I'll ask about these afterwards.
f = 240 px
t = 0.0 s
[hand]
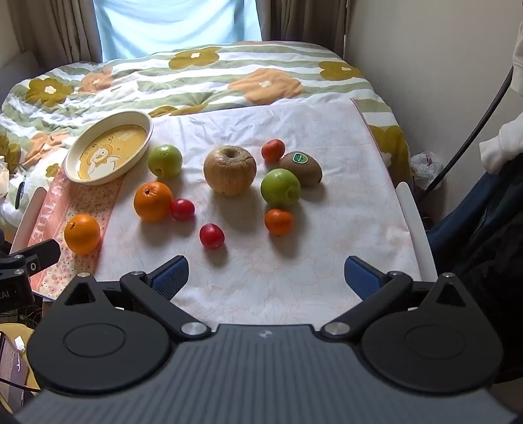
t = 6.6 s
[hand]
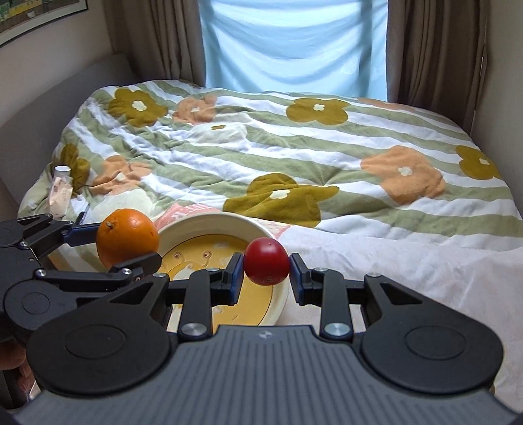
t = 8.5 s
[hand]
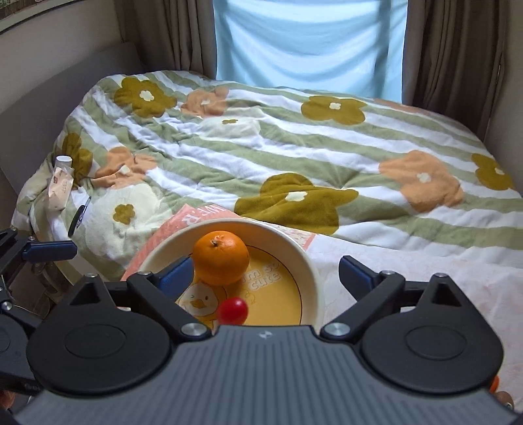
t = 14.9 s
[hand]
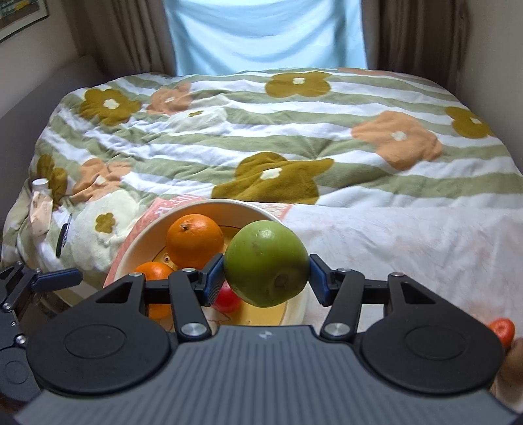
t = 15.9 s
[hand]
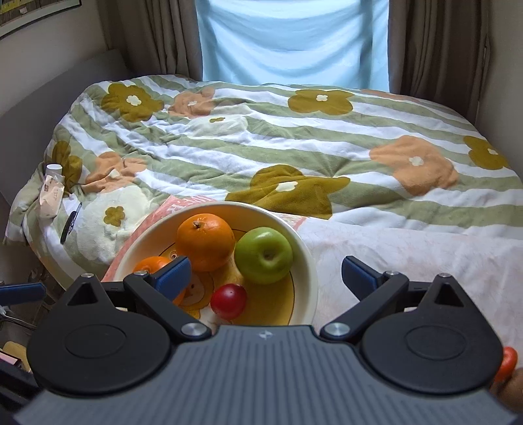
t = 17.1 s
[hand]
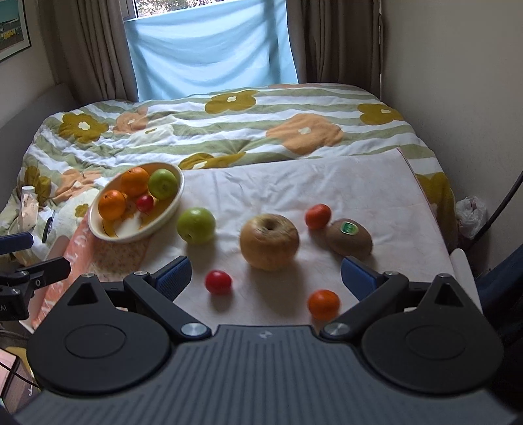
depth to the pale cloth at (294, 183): 41.8 centimeters.
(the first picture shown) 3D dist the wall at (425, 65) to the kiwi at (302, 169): 82.8 centimeters.
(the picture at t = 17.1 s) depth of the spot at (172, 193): 40.4 centimeters.
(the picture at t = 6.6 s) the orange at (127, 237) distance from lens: 17.0 centimeters.
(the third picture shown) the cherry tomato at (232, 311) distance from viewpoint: 19.7 centimeters.
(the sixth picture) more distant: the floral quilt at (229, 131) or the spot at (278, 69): The spot at (278, 69).
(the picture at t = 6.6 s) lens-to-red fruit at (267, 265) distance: 13.1 centimeters.
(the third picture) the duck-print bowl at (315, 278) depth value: 22.6 centimeters.
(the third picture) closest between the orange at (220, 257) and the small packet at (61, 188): The orange.
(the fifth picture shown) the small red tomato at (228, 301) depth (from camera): 19.6 centimeters.
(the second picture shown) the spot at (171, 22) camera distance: 106.4 centimeters.
